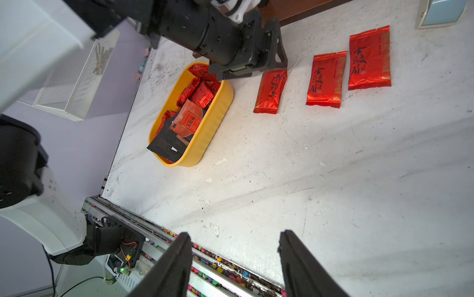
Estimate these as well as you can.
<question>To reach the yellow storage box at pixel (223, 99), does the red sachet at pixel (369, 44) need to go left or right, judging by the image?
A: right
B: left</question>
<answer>B</answer>
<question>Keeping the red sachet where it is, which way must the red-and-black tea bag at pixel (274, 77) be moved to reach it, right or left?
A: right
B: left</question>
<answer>A</answer>
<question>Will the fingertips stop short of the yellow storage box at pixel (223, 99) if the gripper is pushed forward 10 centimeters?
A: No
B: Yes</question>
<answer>B</answer>
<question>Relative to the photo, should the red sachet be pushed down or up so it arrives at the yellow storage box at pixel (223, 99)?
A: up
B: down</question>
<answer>B</answer>
